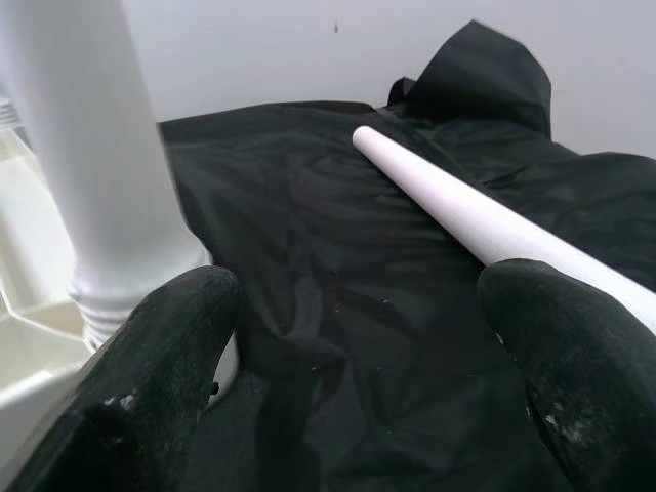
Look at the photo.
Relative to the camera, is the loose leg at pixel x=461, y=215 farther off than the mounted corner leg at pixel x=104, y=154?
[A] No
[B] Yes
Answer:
[B] Yes
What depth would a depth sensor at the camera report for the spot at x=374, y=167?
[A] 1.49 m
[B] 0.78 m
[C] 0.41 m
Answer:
[C] 0.41 m
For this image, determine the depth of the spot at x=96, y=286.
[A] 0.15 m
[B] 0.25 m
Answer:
[A] 0.15 m
